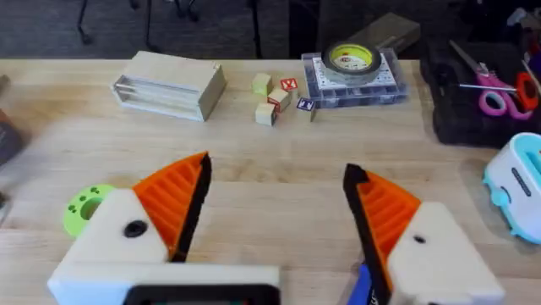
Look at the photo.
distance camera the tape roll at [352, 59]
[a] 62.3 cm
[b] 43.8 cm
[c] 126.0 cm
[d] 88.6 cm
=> [a] 62.3 cm
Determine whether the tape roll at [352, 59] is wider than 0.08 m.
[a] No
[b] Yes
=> [b] Yes
